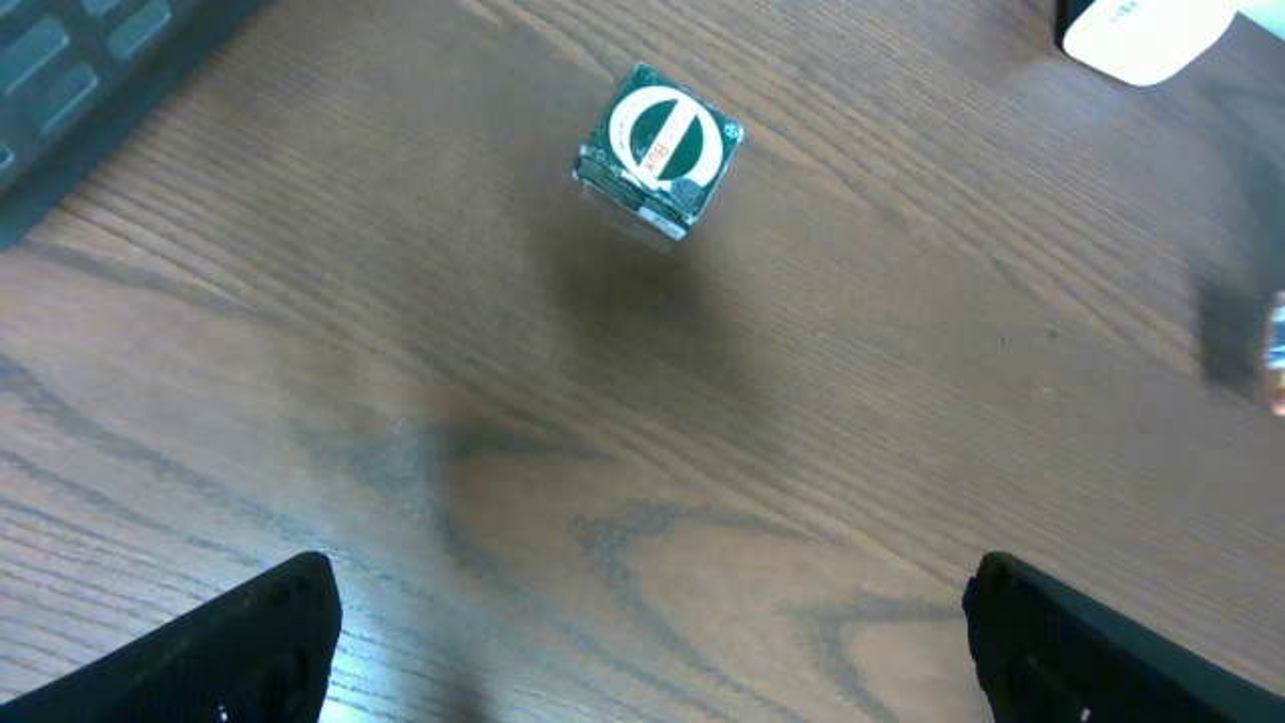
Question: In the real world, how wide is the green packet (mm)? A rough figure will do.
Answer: 62 mm.

